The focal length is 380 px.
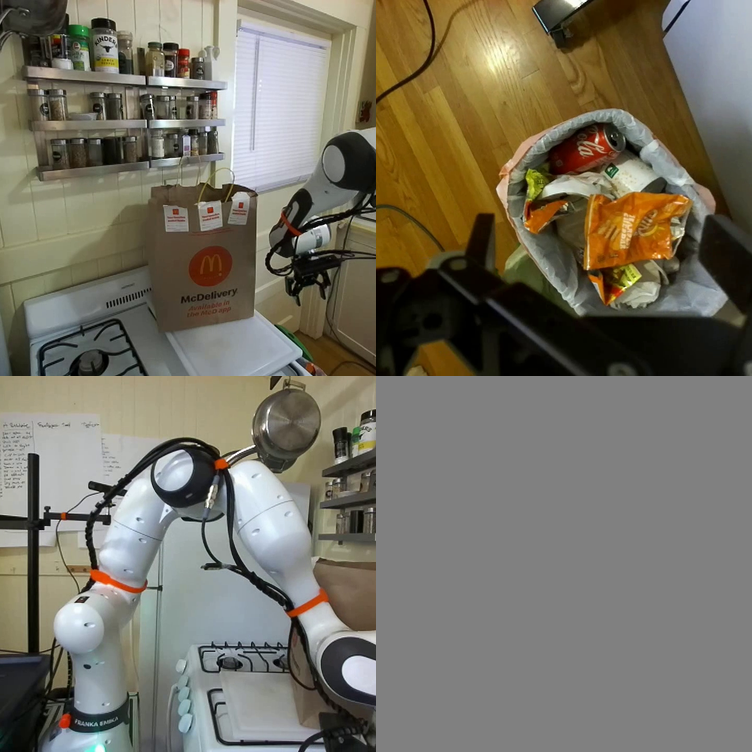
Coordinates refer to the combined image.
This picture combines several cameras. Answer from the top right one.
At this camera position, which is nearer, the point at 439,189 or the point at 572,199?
the point at 572,199

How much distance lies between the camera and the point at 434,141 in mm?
1124

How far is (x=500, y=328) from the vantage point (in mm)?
89

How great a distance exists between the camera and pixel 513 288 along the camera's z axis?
0.10 meters

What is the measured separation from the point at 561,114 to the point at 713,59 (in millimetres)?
440

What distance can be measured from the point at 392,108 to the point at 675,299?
0.95 metres

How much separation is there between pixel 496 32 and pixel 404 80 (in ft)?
1.03

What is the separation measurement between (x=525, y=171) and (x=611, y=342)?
522 millimetres

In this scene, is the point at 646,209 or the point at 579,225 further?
the point at 579,225

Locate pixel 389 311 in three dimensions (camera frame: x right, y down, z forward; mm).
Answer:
(-43, 30, 90)

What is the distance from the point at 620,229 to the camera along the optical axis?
1.903ft

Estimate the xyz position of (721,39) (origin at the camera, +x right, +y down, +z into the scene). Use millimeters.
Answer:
(253, -242, 655)

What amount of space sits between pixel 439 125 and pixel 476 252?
107.1cm

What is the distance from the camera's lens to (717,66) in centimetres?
71.7

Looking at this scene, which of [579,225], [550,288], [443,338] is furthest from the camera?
[550,288]

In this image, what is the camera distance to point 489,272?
0.365 feet

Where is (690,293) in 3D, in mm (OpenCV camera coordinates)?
(197, 167, 628)

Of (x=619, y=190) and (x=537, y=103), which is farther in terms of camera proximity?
(x=537, y=103)

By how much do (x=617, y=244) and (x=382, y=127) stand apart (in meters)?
0.88

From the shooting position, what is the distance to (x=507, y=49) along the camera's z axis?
1058mm

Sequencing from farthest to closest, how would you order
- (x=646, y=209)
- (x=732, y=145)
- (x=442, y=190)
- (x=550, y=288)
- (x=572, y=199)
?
(x=442, y=190) → (x=550, y=288) → (x=732, y=145) → (x=572, y=199) → (x=646, y=209)

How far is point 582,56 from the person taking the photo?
1038 mm

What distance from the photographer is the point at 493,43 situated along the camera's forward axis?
3.479ft
